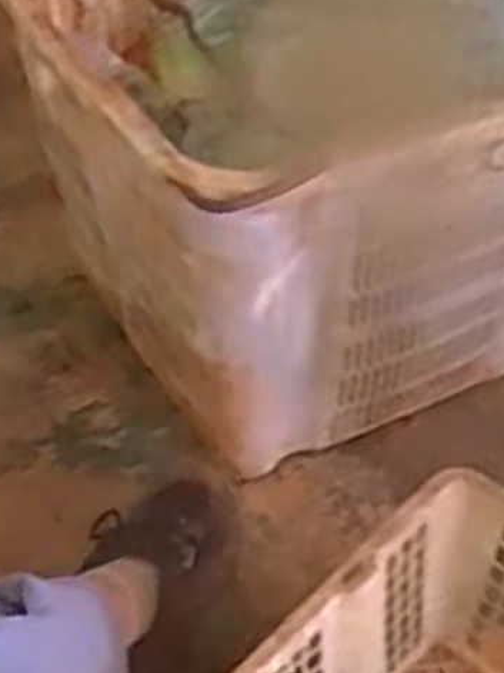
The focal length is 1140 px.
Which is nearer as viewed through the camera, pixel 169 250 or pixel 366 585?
pixel 366 585

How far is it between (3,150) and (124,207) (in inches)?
16.68

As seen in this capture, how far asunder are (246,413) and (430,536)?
29.0cm

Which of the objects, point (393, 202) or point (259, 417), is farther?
point (259, 417)

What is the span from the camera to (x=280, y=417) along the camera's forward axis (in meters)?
0.99

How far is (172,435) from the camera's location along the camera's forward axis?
1.11m

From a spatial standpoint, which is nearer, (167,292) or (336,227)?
(336,227)

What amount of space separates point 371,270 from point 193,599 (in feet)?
1.03

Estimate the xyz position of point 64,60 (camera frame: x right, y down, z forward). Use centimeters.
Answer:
(-14.2, -21.0, 89.6)

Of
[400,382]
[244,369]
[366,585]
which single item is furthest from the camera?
[400,382]

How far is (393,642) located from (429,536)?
0.289 ft

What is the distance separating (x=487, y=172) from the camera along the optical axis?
2.900ft

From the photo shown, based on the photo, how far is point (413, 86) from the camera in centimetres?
102.1

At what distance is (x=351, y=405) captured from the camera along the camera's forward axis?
1019 millimetres

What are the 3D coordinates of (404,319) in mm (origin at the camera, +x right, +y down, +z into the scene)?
(131, -15, 967)

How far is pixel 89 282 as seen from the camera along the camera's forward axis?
1253 millimetres

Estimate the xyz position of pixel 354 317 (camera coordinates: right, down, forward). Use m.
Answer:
(0.085, -0.015, 0.937)

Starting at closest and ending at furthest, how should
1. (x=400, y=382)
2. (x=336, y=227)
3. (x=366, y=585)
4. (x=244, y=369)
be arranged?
(x=366, y=585)
(x=336, y=227)
(x=244, y=369)
(x=400, y=382)

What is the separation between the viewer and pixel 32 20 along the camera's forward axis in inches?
37.05

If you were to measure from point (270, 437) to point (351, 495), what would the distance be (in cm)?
10.2

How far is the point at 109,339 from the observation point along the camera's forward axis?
120.1cm

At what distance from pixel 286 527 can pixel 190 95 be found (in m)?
0.41

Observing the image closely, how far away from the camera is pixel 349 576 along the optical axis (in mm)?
663
